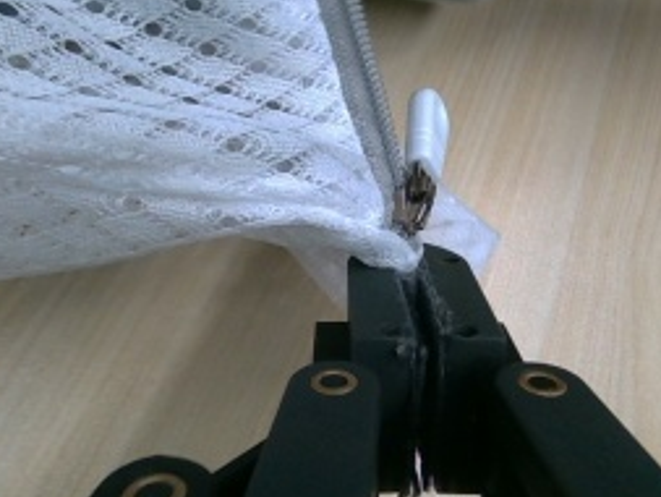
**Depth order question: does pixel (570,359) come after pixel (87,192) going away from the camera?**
yes

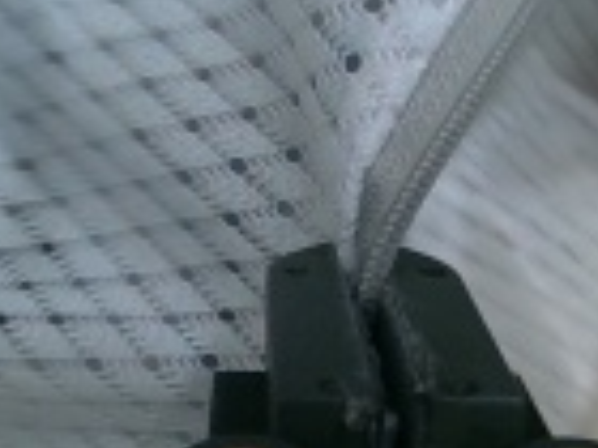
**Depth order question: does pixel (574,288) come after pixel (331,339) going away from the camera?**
yes

